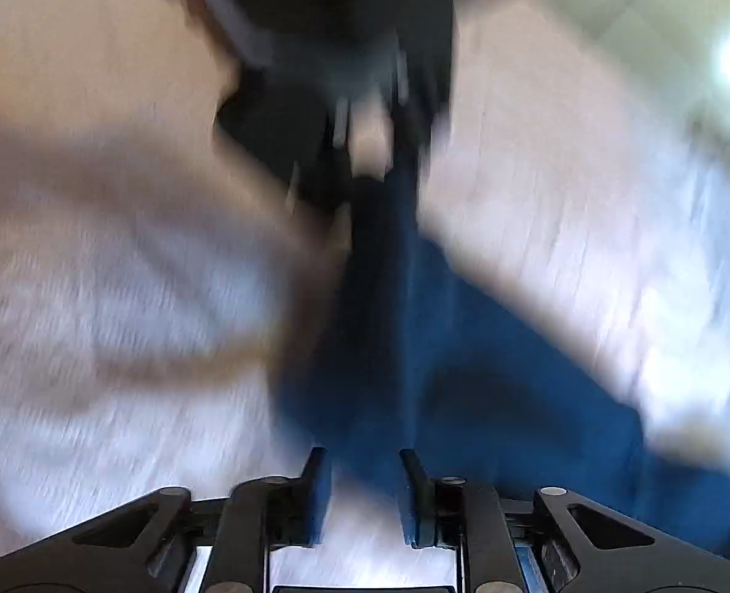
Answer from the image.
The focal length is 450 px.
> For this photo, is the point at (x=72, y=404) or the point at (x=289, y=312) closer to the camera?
point at (x=72, y=404)
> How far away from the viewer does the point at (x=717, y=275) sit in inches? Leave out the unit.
24.4
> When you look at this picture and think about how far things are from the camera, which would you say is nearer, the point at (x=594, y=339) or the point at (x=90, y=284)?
point at (x=90, y=284)
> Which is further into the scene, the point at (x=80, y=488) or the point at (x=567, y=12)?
point at (x=567, y=12)
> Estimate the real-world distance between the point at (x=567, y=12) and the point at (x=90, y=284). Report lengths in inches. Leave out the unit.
76.4
